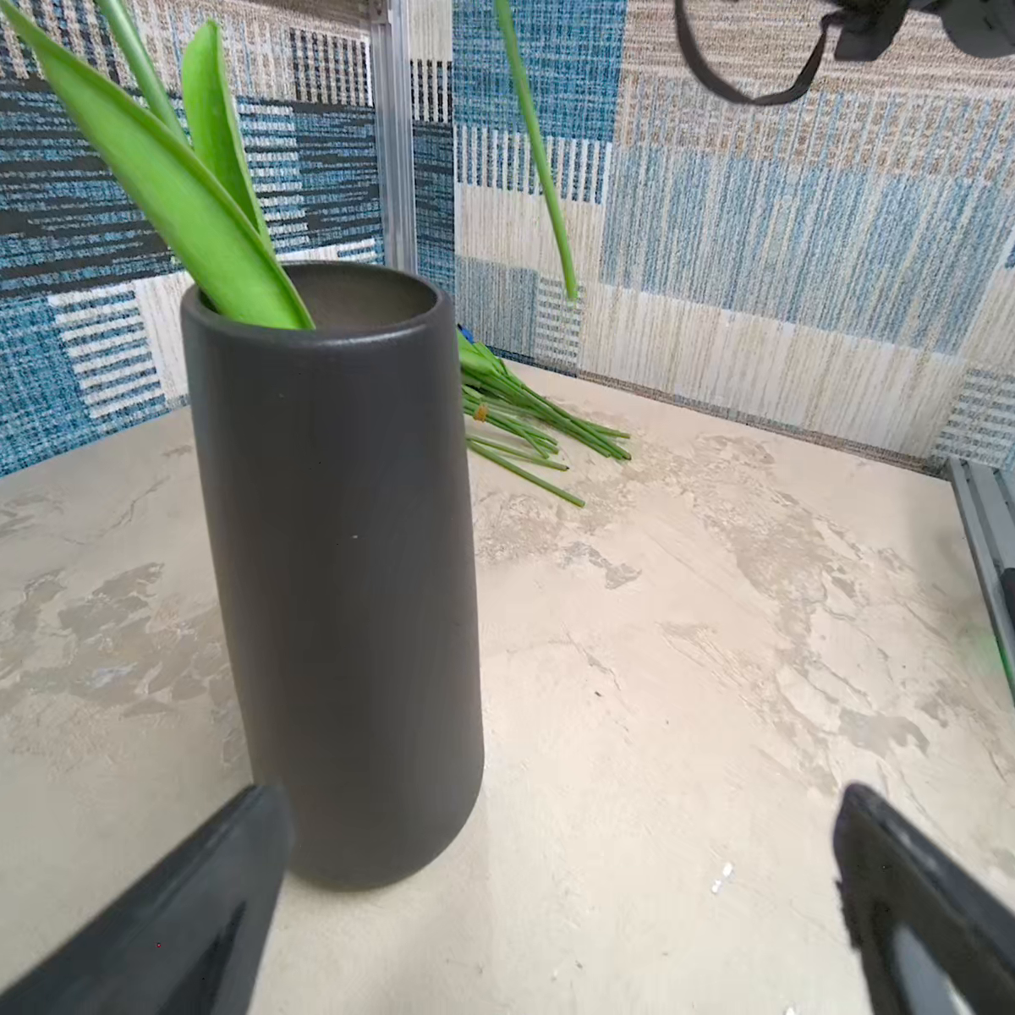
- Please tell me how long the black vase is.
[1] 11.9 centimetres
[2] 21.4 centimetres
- [2]
